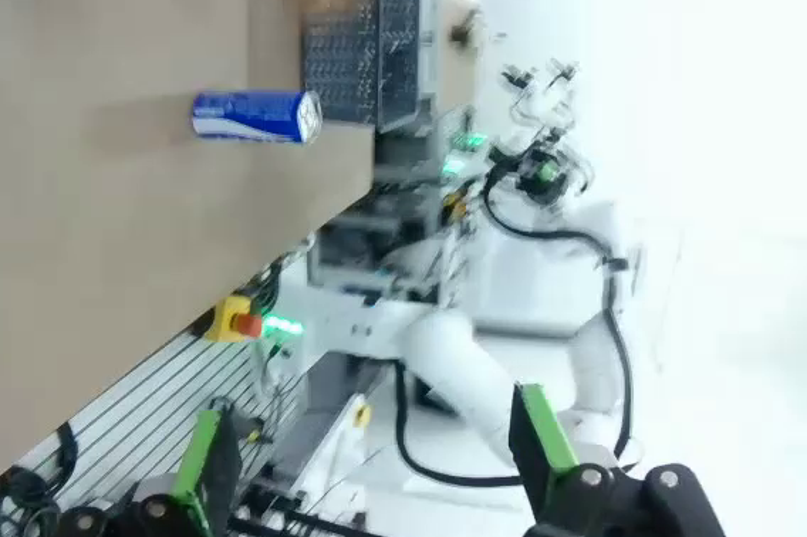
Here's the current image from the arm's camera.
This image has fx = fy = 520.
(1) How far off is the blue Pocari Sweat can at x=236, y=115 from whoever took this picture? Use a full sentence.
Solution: The z-distance from the camera to the blue Pocari Sweat can at x=236, y=115 is 49.6 cm.
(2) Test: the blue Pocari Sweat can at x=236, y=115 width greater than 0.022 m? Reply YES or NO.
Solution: YES
